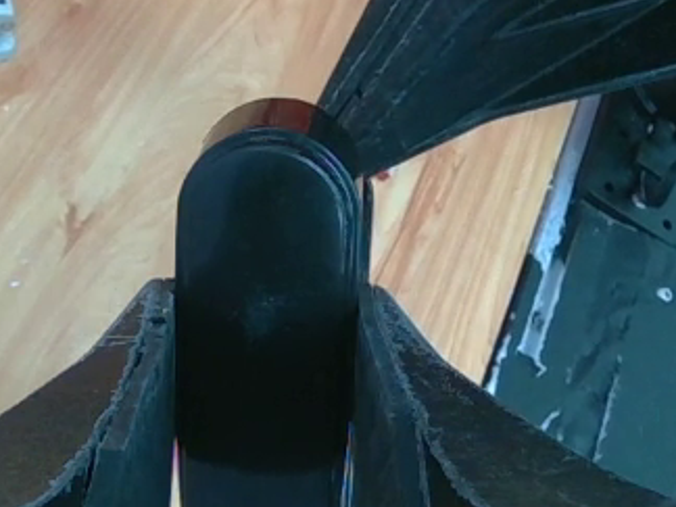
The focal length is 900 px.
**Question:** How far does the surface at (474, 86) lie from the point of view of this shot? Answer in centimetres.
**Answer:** About 15.4 centimetres.

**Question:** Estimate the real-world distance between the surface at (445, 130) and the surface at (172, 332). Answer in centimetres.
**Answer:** approx 6.5 centimetres

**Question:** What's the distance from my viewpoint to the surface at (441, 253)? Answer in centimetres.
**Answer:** Around 46.1 centimetres.

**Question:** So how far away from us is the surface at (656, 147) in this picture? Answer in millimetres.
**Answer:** 530 millimetres from the camera.

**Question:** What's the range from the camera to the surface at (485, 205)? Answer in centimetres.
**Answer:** Roughly 48.3 centimetres from the viewpoint.

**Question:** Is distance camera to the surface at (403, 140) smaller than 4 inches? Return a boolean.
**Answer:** False

